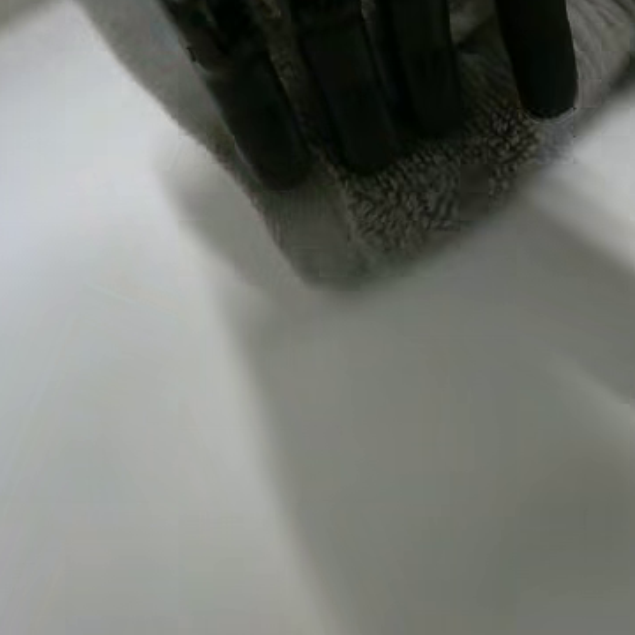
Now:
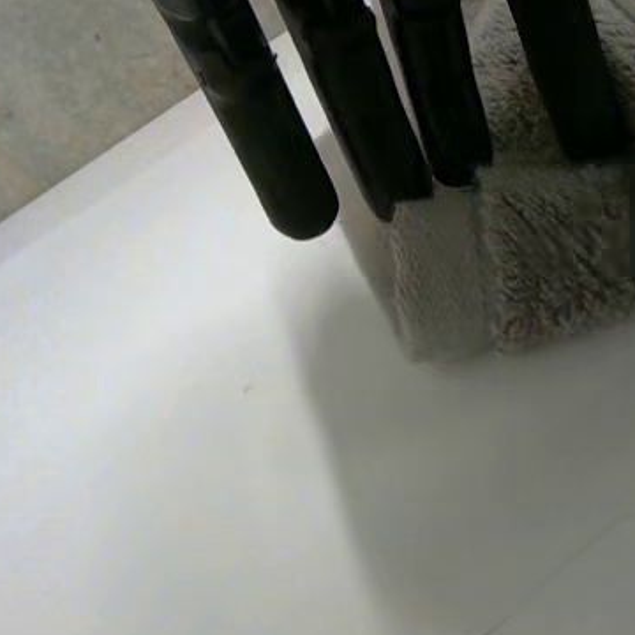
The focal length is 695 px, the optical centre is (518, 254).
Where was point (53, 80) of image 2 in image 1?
out of view
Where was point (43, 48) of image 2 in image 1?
out of view
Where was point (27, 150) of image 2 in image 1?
out of view
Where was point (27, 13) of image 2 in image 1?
out of view
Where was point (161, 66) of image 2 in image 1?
out of view
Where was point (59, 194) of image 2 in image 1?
out of view
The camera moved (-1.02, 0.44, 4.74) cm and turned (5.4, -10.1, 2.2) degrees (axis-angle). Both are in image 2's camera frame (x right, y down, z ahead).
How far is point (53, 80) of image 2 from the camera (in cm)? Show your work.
Match in image 1: out of view, so can't triangulate
Depth ~ 50.4 cm
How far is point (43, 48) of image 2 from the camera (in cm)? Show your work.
Match in image 1: out of view, so can't triangulate
Depth ~ 49.5 cm
